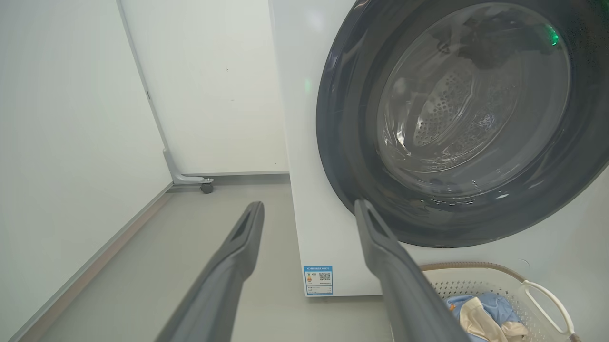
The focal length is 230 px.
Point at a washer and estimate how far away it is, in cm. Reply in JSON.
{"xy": [295, 142], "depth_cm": 36.6}
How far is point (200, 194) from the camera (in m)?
1.02
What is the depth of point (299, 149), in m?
0.37
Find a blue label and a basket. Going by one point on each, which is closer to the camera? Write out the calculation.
Blue label: at (318, 280), depth ≈ 52.8 cm
Basket: at (475, 285), depth ≈ 45.5 cm
Depths: 45.5 < 52.8
Closer to the camera: basket
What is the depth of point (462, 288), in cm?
45.9
